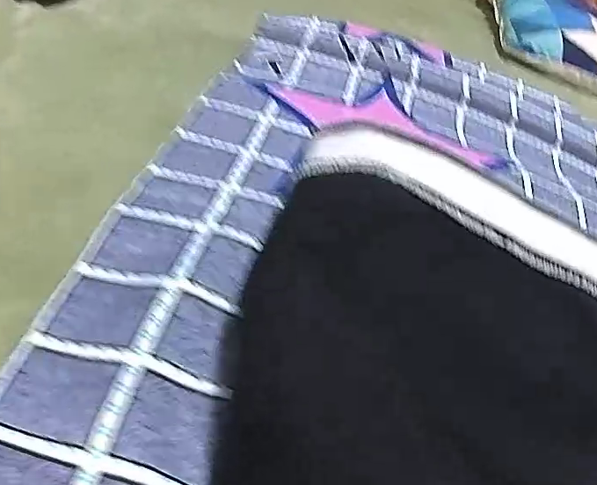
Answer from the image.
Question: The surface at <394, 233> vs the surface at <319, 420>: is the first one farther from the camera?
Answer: Yes.

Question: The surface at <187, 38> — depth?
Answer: The depth is 0.437m.

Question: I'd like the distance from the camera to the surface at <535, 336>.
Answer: It's 0.198m away.

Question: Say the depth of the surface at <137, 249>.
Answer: Roughly 0.216m from the viewpoint.

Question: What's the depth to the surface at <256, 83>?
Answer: The surface at <256, 83> sits about 0.362m away.

